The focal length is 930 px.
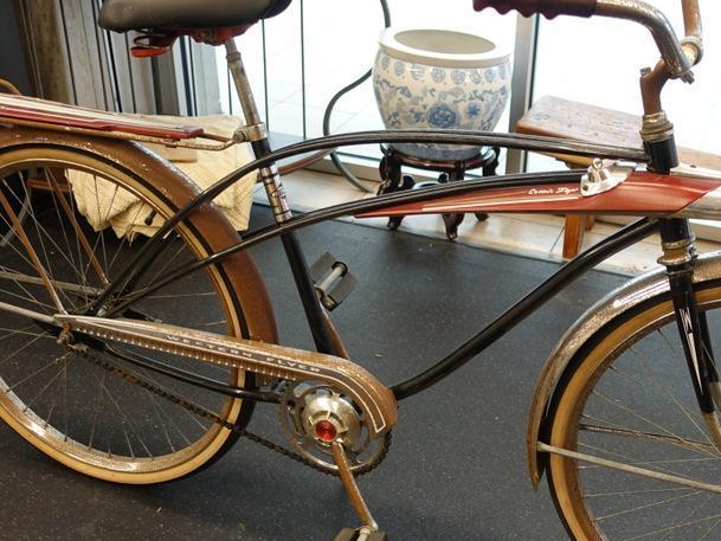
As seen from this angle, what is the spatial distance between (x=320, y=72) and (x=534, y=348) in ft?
4.42

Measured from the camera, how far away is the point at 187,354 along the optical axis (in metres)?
1.54

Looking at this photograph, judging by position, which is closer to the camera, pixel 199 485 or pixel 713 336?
pixel 199 485

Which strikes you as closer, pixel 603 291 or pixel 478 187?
pixel 478 187

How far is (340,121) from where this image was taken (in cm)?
312

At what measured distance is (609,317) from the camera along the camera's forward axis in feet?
4.15

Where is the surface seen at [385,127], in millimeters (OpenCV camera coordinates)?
(75, -418, 2736)

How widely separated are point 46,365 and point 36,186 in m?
0.68

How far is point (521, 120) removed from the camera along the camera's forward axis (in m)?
2.43

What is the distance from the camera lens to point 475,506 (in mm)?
1709

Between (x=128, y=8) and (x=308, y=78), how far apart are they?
175 cm

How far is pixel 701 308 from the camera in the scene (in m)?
1.23

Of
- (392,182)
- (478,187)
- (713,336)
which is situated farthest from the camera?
(392,182)

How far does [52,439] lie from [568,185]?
113 centimetres

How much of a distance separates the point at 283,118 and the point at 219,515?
1715mm

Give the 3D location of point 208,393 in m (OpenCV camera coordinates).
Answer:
(-0.32, 0.27, 2.04)

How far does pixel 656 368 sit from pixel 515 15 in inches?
46.1

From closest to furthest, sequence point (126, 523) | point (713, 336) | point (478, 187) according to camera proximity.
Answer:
point (478, 187)
point (126, 523)
point (713, 336)

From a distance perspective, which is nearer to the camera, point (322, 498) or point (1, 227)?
point (322, 498)

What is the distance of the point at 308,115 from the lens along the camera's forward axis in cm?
311

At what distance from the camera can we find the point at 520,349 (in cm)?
215

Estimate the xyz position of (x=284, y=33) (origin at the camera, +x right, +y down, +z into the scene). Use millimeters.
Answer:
(-243, -775, 3114)

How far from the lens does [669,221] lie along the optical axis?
1202 millimetres
